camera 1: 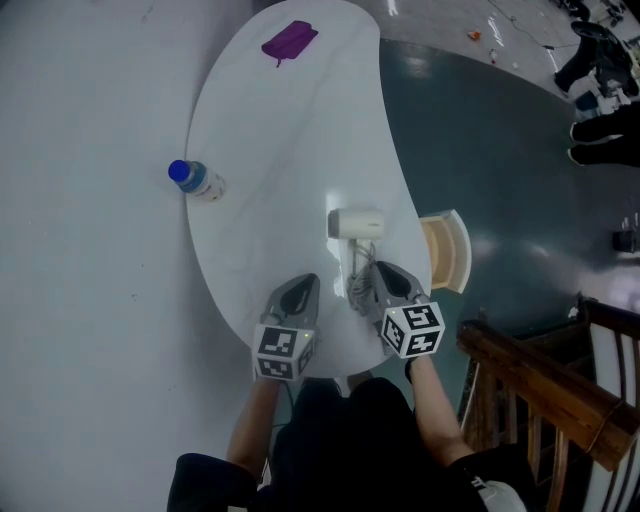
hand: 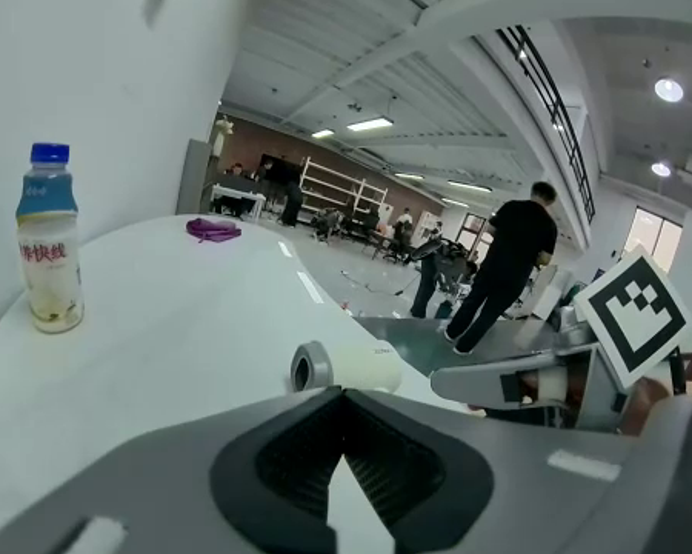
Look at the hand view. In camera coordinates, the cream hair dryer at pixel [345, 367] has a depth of 0.22 meters.
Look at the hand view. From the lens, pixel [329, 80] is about 2.69 meters away.
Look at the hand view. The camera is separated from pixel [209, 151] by 1.14 meters.
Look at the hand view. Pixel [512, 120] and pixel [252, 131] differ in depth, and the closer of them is pixel [512, 120].
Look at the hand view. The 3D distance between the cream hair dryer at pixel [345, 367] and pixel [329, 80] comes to 3.80 meters.
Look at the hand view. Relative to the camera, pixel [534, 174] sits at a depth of 2.56 meters.
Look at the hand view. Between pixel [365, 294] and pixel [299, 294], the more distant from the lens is pixel [365, 294].
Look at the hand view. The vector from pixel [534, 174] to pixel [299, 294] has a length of 3.72 meters.
